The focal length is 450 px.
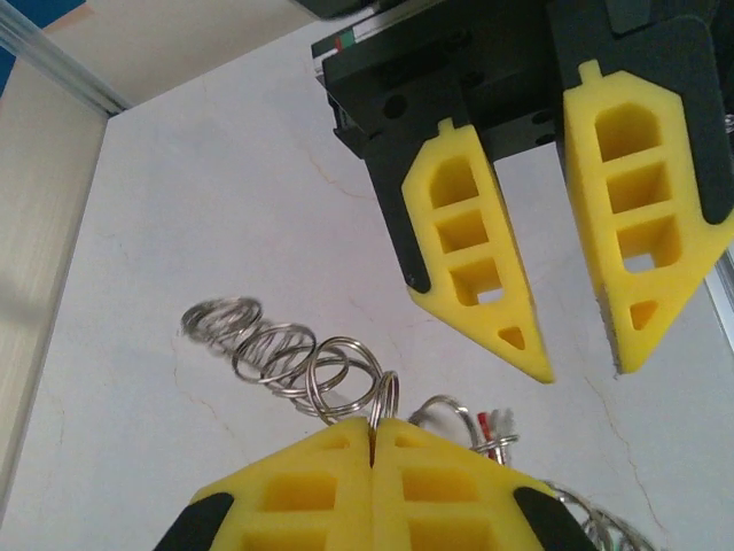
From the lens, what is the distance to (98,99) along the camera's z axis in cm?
75.0

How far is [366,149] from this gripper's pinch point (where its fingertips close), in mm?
67

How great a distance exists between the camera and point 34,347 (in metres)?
0.590

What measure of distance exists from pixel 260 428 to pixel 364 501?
369 millimetres

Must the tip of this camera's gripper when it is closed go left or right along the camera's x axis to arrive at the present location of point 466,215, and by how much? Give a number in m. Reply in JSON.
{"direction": "right", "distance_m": 0.021}

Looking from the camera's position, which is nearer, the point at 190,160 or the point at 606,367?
the point at 606,367

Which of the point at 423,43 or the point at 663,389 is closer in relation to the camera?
the point at 423,43

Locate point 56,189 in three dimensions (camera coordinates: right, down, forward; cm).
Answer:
(-46.4, -12.7, 66.6)

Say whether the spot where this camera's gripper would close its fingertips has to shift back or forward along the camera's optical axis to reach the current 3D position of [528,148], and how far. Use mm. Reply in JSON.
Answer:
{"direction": "forward", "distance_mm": 55}

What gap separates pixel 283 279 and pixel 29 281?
1.314 feet

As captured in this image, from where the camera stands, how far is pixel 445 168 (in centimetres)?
10.4

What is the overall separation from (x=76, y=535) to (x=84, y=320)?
0.245m

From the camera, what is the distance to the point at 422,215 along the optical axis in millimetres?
105

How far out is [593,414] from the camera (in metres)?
0.299

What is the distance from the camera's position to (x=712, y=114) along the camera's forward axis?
0.084 metres

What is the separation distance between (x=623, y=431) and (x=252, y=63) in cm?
60.9

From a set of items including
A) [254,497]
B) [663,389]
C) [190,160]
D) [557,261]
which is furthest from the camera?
[190,160]

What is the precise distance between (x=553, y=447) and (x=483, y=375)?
2.61 inches

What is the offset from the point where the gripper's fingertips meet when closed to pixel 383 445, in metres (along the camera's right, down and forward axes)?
(0.001, -0.005, -0.016)

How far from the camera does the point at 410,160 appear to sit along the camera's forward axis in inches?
4.13

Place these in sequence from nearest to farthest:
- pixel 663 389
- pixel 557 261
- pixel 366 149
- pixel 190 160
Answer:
pixel 366 149 → pixel 663 389 → pixel 557 261 → pixel 190 160

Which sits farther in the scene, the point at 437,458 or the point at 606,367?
the point at 606,367

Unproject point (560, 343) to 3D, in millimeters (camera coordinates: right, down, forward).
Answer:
(139, 50, 325)

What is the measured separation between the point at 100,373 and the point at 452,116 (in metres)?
0.549

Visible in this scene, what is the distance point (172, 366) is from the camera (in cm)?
47.3

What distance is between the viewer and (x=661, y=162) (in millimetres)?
88

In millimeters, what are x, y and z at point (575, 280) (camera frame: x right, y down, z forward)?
(155, 4, 336)
